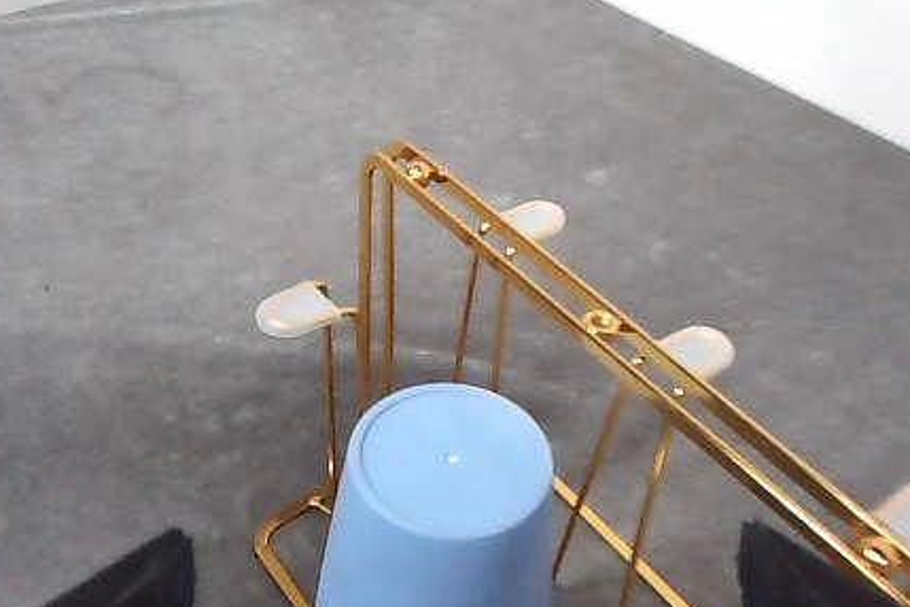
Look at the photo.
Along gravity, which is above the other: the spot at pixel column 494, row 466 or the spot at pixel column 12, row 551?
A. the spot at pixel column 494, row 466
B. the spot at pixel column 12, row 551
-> A
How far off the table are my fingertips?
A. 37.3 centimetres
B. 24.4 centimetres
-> B
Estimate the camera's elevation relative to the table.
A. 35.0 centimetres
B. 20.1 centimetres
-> A
